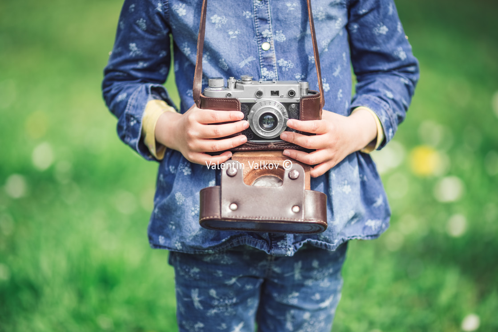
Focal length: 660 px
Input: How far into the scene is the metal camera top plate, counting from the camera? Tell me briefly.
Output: It's roughly 31.9 inches from the lens.
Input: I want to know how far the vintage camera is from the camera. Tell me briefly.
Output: Estimated at 32.0 inches.
